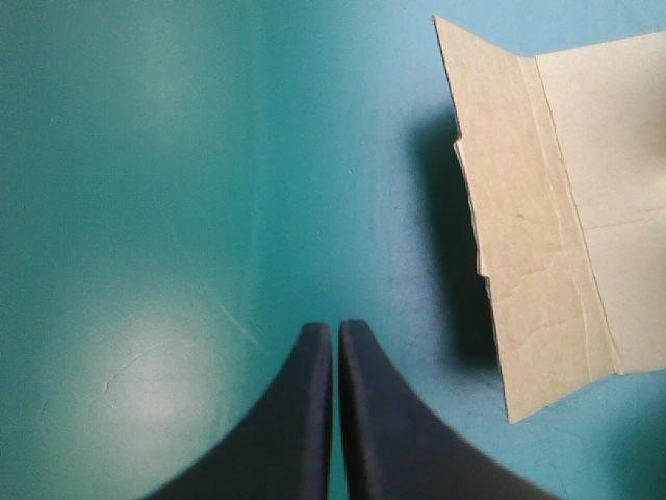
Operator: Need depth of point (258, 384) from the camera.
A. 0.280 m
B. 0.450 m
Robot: A
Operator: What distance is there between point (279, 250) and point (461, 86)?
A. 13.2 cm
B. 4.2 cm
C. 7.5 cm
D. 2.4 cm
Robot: A
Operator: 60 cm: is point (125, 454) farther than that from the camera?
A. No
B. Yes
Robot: A
